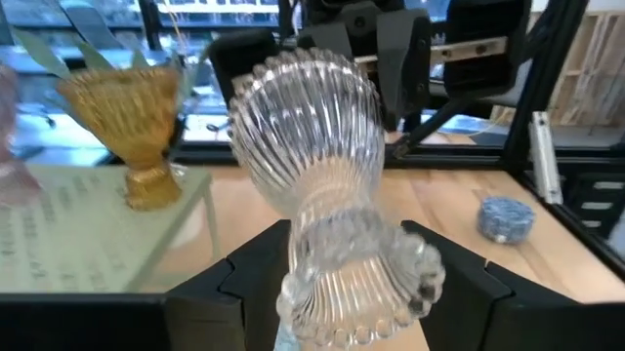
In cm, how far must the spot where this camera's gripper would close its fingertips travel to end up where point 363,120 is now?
4.2

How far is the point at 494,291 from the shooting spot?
6.0cm

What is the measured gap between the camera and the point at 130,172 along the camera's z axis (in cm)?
22.4

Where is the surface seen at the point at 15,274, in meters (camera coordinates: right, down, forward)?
(-0.166, 0.053, 0.173)

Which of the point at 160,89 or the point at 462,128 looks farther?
the point at 462,128

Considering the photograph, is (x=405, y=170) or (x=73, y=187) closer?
(x=73, y=187)

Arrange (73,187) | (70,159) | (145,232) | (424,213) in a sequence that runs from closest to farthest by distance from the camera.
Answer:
(145,232)
(73,187)
(424,213)
(70,159)

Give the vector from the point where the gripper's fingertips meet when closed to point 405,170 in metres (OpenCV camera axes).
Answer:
(0.152, -0.034, 0.459)

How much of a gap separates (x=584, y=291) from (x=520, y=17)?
31.5 cm

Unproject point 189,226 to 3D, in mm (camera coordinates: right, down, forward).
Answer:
(-167, 64, 419)

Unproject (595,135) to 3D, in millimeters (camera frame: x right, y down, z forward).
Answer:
(2544, -397, 2843)

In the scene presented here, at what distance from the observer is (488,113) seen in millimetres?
762

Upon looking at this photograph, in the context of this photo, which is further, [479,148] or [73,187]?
[479,148]

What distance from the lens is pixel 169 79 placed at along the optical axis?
0.203 meters

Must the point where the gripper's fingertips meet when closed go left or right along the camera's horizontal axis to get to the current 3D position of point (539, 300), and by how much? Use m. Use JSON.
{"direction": "right", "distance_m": 0.030}

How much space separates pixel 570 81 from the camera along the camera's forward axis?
2.893 metres

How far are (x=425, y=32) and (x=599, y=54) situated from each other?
3684 millimetres

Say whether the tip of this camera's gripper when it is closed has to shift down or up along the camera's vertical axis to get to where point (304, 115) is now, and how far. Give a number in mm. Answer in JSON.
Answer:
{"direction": "up", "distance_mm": 42}

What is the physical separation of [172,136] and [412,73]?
16.8 centimetres

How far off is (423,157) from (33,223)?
1.759ft

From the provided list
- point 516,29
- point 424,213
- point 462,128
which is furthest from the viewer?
point 462,128

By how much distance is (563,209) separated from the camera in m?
0.466

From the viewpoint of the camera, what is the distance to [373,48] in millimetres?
177

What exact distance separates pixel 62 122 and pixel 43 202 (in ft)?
11.667

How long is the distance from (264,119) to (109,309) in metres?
0.087

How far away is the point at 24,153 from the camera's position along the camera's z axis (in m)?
2.399

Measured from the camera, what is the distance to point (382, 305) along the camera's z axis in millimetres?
74
